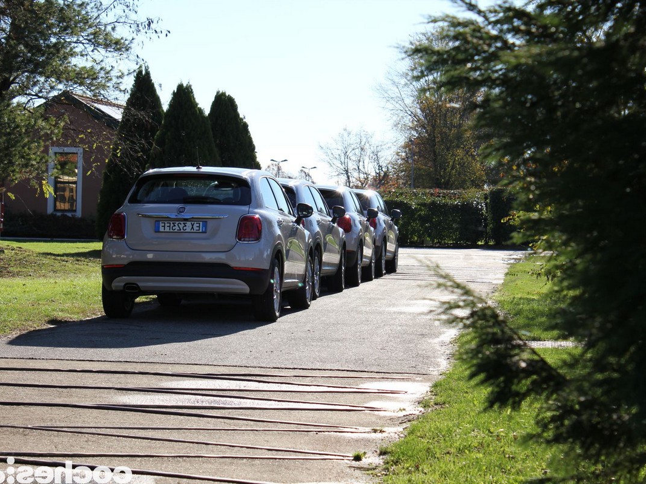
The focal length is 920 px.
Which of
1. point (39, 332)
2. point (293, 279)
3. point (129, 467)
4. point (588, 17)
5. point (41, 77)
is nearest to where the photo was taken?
point (588, 17)

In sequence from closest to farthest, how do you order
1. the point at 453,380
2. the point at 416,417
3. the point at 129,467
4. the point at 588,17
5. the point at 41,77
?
1. the point at 588,17
2. the point at 129,467
3. the point at 416,417
4. the point at 453,380
5. the point at 41,77

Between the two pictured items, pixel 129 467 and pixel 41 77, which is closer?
pixel 129 467

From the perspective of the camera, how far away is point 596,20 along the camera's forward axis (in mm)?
2469

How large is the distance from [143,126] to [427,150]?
3795 centimetres

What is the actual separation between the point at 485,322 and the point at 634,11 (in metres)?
0.98

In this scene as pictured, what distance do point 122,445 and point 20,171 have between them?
44.7ft

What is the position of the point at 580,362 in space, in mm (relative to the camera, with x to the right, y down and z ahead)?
(723, 337, 2584)

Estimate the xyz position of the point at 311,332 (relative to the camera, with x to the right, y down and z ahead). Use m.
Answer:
(-0.13, 0.99, 10.01)

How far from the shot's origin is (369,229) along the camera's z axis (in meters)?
18.3

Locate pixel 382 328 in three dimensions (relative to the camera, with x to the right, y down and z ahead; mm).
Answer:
(680, 989, 10539)

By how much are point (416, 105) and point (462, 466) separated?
57970 mm

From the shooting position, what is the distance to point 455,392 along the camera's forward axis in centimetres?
640

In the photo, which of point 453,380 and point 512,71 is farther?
point 453,380

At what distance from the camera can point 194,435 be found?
5044 mm

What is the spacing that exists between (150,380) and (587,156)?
16.0 ft

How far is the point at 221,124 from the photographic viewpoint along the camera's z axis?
101 feet

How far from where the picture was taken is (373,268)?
18.9 meters

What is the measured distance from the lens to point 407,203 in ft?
138

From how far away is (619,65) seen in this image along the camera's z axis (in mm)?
2365

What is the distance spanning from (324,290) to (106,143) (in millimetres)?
9260

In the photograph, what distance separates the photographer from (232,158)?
3052cm

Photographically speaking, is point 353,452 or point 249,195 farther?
point 249,195
